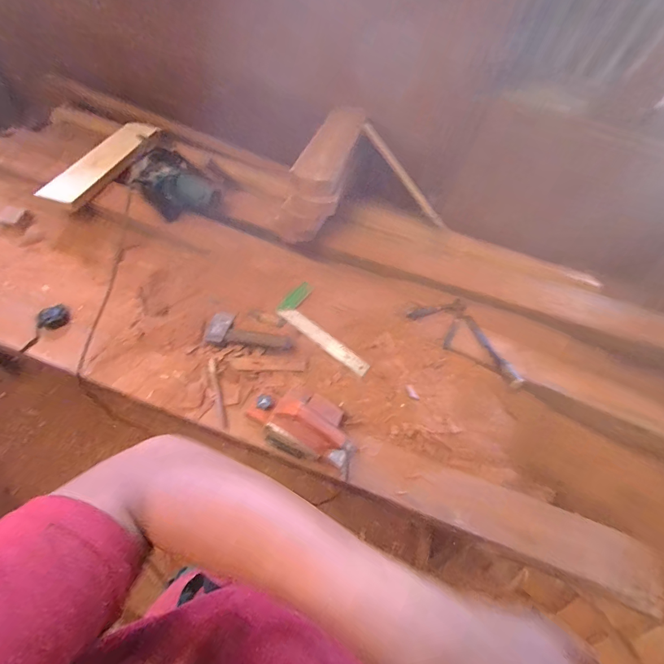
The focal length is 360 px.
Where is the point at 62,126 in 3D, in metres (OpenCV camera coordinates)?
(-1.166, -0.888, 1.560)

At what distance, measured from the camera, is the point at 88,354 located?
1.00 m

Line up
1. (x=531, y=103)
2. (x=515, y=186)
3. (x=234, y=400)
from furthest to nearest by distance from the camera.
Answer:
(x=515, y=186) > (x=531, y=103) > (x=234, y=400)

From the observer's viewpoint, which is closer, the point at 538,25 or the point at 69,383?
the point at 69,383

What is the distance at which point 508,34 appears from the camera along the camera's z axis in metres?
1.29

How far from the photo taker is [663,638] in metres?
1.28

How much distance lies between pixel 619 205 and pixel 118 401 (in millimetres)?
1851

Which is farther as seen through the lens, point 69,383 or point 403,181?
point 403,181

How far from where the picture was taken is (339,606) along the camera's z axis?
217 mm

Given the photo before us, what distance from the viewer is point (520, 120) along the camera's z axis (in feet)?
4.64

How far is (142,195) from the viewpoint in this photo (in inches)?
44.12

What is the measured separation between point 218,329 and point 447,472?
71.5 cm

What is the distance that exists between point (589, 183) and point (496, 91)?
20.31 inches

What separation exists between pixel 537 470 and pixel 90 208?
1.64 meters

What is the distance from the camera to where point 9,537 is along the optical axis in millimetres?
211

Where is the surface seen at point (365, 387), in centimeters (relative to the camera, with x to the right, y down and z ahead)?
(8.9, 14.8, 95.7)

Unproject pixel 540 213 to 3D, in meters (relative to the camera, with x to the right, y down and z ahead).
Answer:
(0.928, -0.528, 1.604)

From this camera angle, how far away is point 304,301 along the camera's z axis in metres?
1.07

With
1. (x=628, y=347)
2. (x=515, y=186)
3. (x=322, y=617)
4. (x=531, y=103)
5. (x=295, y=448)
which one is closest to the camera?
(x=322, y=617)

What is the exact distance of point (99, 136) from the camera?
168.1 centimetres

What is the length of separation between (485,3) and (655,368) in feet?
4.45

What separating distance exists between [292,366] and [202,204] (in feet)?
2.29

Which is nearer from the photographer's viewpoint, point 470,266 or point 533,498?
point 533,498
